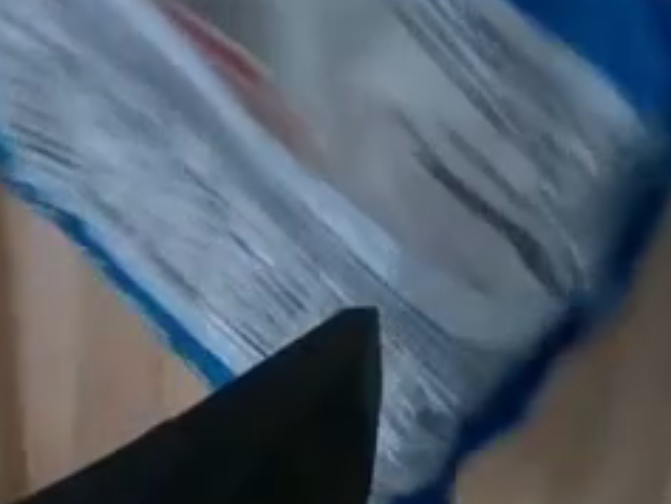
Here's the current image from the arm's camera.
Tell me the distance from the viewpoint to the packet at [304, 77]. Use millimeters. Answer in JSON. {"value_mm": 114}
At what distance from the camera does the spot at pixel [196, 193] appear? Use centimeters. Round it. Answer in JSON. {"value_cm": 13}
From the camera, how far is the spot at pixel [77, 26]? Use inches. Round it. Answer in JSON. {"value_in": 5}
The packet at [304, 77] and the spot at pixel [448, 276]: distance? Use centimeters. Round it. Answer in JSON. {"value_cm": 3}
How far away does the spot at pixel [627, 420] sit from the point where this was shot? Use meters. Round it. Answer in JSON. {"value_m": 0.14}
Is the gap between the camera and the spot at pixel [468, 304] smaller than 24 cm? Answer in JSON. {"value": true}
